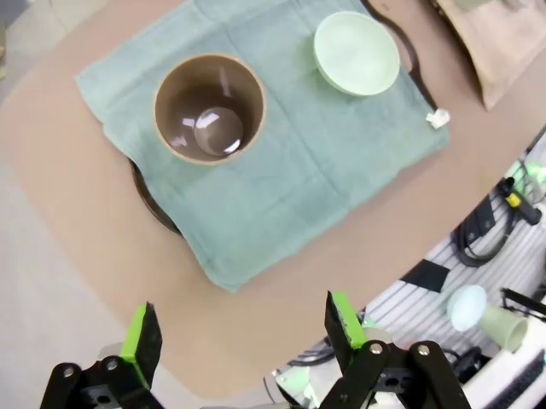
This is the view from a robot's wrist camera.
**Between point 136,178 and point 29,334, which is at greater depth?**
Farther: point 29,334

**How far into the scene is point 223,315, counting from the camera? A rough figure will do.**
It's about 41 cm away.

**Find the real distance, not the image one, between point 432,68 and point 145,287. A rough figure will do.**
I get 54 cm.

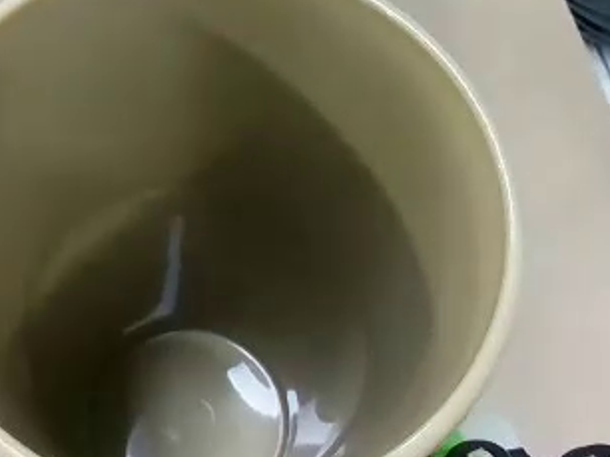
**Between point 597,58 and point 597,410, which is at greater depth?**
Farther: point 597,58

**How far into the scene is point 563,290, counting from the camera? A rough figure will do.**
It's about 42 cm away.

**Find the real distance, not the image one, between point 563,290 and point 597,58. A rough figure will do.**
I get 34 cm.

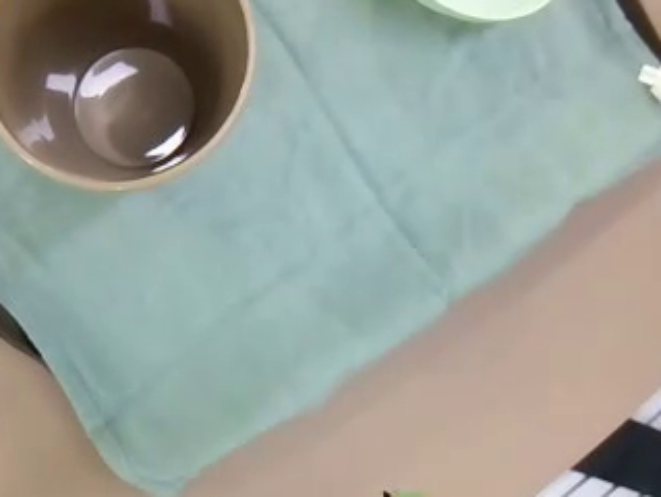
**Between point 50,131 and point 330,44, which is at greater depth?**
Farther: point 330,44

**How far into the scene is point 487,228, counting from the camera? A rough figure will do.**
It's about 41 cm away.

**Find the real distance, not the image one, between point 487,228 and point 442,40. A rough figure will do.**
I get 11 cm.

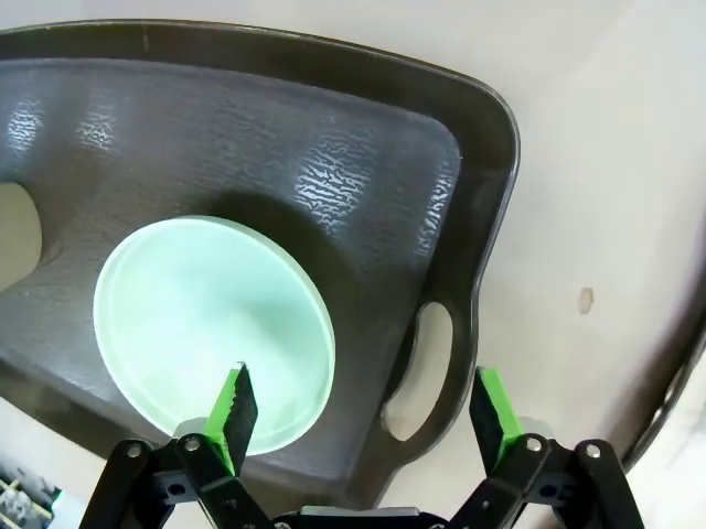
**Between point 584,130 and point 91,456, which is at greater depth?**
Farther: point 91,456

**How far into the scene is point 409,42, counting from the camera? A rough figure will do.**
It's about 16 cm away.

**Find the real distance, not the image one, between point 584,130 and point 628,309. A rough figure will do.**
I get 11 cm.

